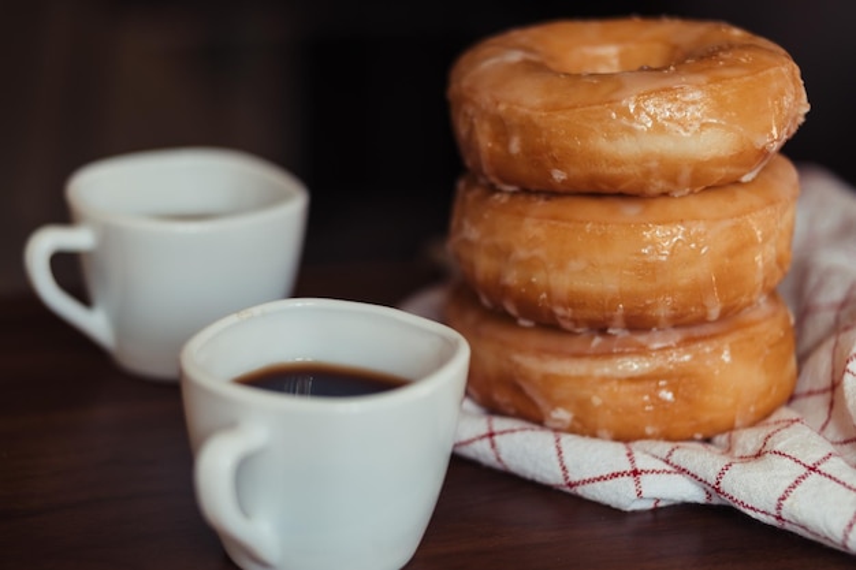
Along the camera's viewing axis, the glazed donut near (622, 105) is 18.5 inches out.
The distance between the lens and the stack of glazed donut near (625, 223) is 18.8 inches.
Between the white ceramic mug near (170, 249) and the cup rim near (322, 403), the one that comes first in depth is the cup rim.
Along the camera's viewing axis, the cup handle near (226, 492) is 16.4 inches out.
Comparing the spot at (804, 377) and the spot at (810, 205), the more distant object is the spot at (810, 205).
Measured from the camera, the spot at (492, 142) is 19.3 inches away.
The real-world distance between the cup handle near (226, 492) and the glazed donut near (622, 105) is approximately 5.7 inches.
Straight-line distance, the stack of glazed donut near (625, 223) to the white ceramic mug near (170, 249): 5.6 inches.
